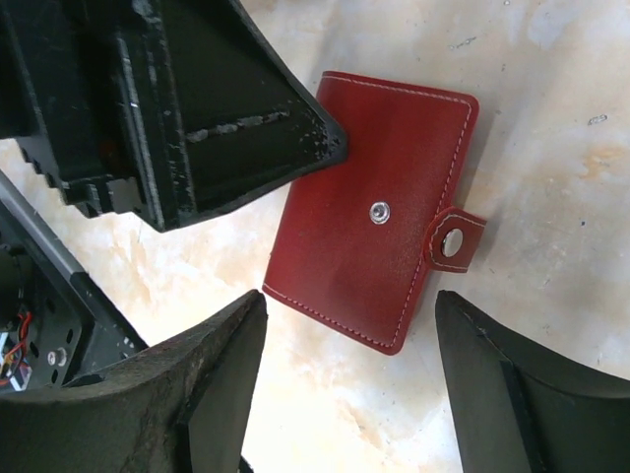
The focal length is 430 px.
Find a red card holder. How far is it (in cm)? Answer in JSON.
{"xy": [374, 229], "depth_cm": 17.1}
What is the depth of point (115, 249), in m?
0.293
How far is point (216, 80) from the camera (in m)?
0.125
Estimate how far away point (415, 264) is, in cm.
16.3
